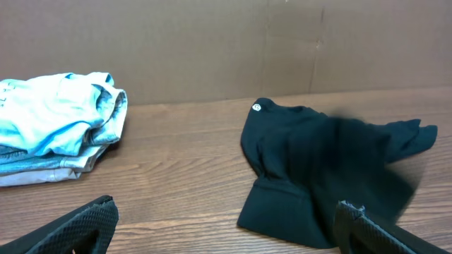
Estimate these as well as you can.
Looking down from my wrist, is the black fabric at [341, 171] off to my left?
1: No
2: Yes
=> 1
What is the depth gap between the gripper fingertips and the black fabric at [341, 171], along the approach direction only?
1: 1.9 inches
2: 8.2 inches
3: 3.9 inches
4: 17.0 inches
=> 2
